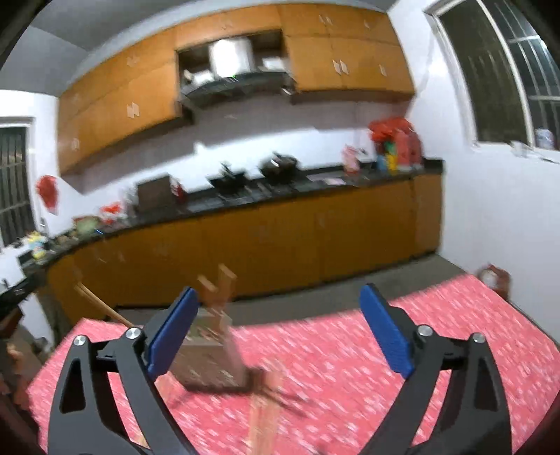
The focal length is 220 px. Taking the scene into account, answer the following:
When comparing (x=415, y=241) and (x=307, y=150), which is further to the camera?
(x=307, y=150)

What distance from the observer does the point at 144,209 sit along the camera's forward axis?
1.763 metres

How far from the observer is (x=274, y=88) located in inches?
59.79

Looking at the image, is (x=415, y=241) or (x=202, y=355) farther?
(x=415, y=241)

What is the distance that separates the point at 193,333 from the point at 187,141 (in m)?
1.839

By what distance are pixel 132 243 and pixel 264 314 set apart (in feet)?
3.607

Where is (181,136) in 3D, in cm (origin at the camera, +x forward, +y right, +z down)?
(169.3, -88.6, -82.2)

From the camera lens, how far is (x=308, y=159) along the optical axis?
1.823 m

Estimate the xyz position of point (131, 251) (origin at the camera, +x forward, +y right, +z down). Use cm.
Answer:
(135.6, -112.1, 18.0)

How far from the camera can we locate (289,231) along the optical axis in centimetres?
140.5

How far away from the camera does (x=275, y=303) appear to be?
1483 mm

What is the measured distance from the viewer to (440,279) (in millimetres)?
1259

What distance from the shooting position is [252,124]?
1715 millimetres

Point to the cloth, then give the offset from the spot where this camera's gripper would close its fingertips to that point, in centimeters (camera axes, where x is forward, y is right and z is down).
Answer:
(327, 373), offset (16.3, 7.7, 20.6)

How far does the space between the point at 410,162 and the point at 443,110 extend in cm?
56.7

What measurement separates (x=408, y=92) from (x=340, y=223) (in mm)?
1353

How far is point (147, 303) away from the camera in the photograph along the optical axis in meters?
1.489

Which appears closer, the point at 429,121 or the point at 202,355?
the point at 202,355
